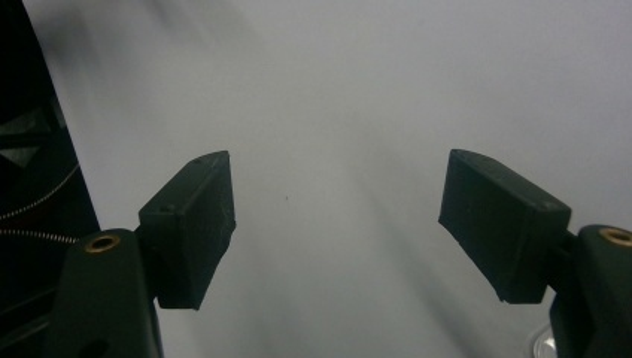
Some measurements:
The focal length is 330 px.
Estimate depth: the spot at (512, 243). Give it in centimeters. 7.7 cm from the camera.
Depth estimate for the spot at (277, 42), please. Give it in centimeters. About 23.0 cm.
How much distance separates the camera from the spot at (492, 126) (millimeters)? About 168 mm from the camera.
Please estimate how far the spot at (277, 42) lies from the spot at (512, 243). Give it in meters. Straight line: 0.203 m.
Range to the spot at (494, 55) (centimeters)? Around 18.2 cm.
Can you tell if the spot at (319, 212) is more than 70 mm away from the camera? Yes.
